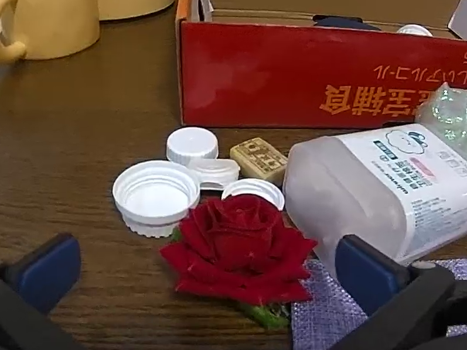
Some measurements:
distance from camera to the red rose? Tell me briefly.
It's 15.4 cm away.
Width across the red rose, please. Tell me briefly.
The red rose: about 5.2 cm.
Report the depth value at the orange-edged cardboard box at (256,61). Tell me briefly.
It's 24.5 cm away.
